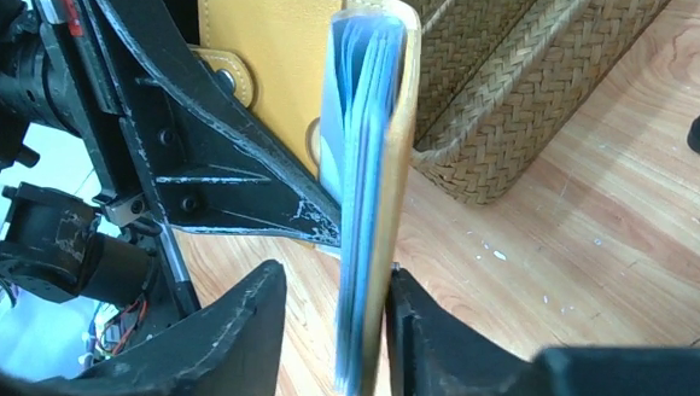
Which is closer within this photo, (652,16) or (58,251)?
(652,16)

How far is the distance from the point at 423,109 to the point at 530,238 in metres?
0.120

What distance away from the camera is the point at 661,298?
238 mm

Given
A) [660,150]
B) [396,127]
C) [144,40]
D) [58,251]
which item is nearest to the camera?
[396,127]

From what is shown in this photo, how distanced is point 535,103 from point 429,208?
10.0 cm

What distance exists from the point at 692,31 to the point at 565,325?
6.92 inches

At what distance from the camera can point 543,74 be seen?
0.275m

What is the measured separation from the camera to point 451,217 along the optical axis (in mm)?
333

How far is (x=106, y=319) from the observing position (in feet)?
1.799

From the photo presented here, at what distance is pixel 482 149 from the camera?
11.08 inches

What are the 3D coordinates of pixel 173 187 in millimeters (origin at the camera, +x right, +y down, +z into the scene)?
(-70, -4, 205)

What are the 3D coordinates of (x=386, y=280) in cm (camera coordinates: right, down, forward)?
(0.9, 1.9, 12.0)

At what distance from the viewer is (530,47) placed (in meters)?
0.346

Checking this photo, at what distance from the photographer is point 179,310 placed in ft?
1.549

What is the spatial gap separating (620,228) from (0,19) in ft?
0.996

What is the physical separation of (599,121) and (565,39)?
0.055 metres

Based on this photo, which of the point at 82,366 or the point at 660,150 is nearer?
the point at 660,150

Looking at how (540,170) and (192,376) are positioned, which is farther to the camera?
(540,170)

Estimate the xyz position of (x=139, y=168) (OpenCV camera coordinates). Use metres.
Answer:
(-0.081, -0.011, 0.201)

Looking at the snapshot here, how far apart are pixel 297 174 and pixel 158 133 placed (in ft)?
0.200

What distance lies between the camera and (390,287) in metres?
0.124

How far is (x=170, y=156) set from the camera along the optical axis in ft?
0.661

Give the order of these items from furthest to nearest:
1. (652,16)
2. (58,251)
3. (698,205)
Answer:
(58,251) → (652,16) → (698,205)
